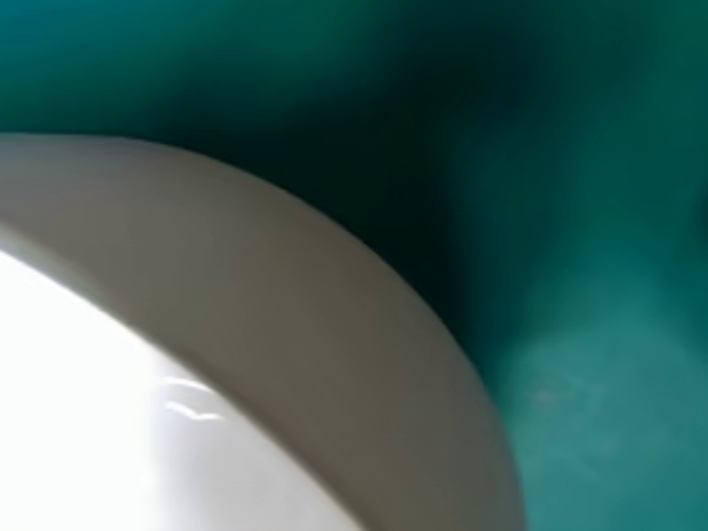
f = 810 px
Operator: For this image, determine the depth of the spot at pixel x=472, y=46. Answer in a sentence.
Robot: The camera is separated from the spot at pixel x=472, y=46 by 107mm.
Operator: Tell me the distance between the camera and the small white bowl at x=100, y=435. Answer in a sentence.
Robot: The estimated depth of the small white bowl at x=100, y=435 from the camera is 124mm.
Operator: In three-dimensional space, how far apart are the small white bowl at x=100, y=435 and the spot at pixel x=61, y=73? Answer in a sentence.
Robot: The segment joining the small white bowl at x=100, y=435 and the spot at pixel x=61, y=73 has a length of 50mm.
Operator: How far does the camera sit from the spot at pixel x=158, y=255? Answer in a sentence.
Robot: The spot at pixel x=158, y=255 has a depth from the camera of 74mm.
